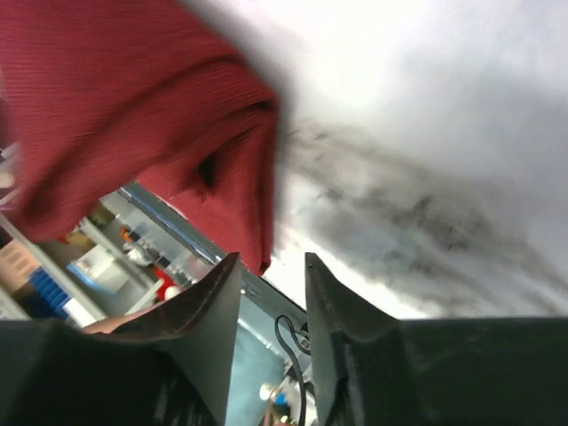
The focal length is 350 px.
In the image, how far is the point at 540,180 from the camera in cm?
6.4

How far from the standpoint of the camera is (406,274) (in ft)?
0.412

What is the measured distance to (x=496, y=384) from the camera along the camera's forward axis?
30 mm

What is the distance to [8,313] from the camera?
1984 millimetres

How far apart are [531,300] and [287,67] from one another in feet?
0.286

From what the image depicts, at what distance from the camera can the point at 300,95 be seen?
0.091 m

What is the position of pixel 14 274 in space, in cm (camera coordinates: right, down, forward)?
(-169.3, 37.3, 214.5)

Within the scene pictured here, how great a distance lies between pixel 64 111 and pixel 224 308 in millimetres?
68

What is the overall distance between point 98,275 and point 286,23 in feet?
7.731

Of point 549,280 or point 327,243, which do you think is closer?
point 549,280

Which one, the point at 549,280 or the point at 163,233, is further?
the point at 163,233

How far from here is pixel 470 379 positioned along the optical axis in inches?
1.19

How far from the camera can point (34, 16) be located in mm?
77

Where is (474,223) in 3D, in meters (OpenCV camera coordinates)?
(0.045, 0.002, 0.084)

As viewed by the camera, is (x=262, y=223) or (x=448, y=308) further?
(x=262, y=223)

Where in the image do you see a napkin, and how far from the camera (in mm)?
(134, 98), 83 mm

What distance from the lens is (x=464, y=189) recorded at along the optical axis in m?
0.078

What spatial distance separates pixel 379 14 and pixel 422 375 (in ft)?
0.190
